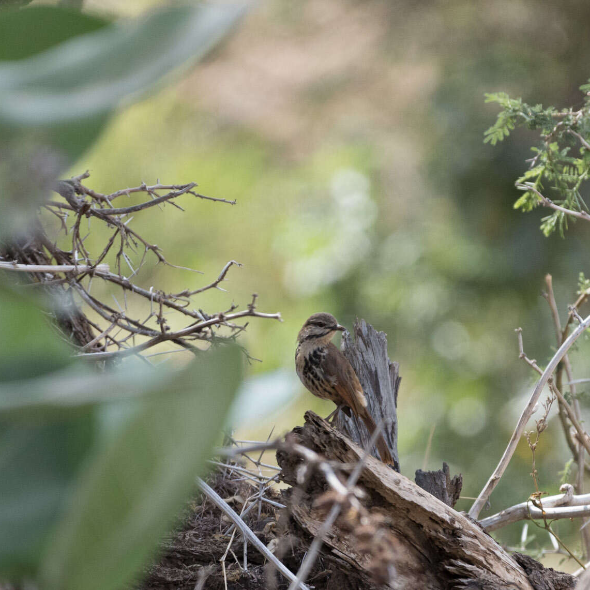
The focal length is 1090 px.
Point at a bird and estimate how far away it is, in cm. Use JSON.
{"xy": [334, 375], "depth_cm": 106.4}
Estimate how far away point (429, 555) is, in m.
0.727
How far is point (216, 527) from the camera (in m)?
0.907
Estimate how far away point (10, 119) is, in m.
0.386
